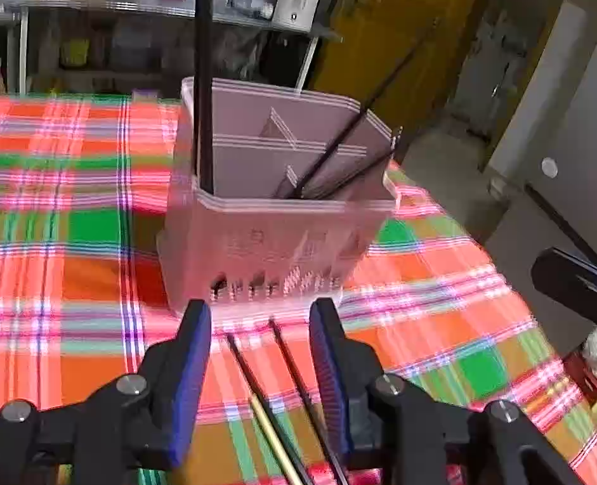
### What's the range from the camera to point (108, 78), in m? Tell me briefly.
Approximately 1.31 m.

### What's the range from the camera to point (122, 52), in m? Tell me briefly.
Approximately 1.25 m.

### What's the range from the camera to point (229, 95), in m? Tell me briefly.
Approximately 0.25 m.

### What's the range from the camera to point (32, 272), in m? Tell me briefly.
Approximately 0.23 m.

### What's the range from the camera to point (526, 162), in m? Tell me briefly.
Approximately 2.59 m.

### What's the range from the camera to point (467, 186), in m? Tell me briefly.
Approximately 2.55 m.

